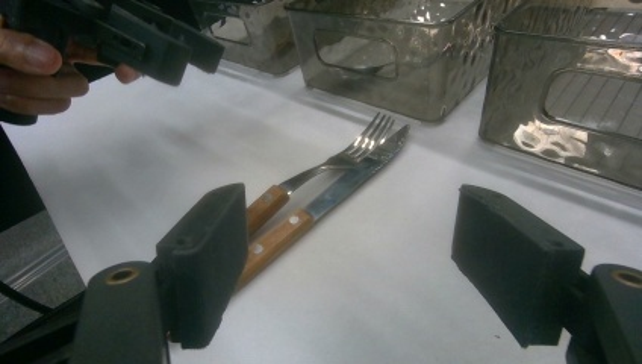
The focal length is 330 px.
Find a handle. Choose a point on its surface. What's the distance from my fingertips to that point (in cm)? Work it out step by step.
Where the fingertips would meet: pixel (346, 201), depth ~ 11.2 cm
Handle: pixel (282, 237), depth ~ 19.0 cm
Forward = object depth - fingertip depth = 19.0 - 11.2 = 7.8 cm
Right of the fingertips ~ -3.1 cm
Down from the fingertips ~ 2.5 cm
Total distance = sqrt(forward**2 + right**2 + down**2) = sqrt(7.8**2 + (-3.1)**2 + 2.5**2) = 8.8 cm
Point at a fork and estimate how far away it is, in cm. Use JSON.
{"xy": [273, 200], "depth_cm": 19.8}
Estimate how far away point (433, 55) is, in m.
0.22
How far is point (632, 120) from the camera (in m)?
0.16
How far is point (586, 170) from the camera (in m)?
0.19
